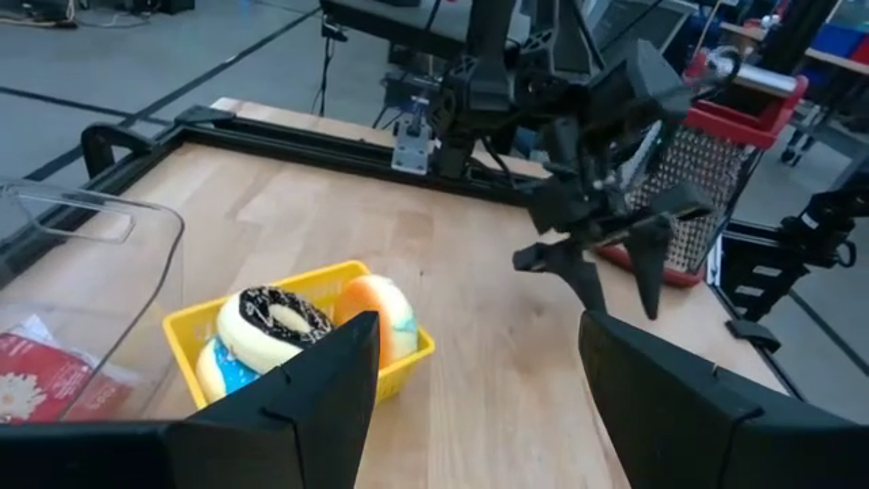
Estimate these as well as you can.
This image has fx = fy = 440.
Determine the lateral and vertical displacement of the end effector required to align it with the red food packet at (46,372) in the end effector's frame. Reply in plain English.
Shift 0.242 m to the left and 0.100 m down.
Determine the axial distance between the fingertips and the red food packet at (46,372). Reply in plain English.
Around 0.120 m to go.
